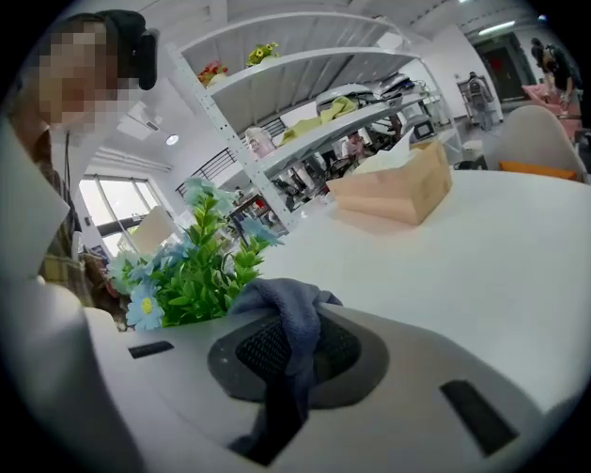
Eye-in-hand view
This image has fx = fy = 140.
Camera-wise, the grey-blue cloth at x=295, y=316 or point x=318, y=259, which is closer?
The grey-blue cloth at x=295, y=316
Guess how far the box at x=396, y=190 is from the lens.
Around 15.7 centimetres
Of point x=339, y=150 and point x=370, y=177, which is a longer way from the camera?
Point x=339, y=150
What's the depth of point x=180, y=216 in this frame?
Around 408.5 centimetres
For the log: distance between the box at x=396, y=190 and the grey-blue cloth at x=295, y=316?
Around 18.7 centimetres
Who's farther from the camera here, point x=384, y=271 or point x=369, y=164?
Point x=369, y=164
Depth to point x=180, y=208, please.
Around 540.6 centimetres
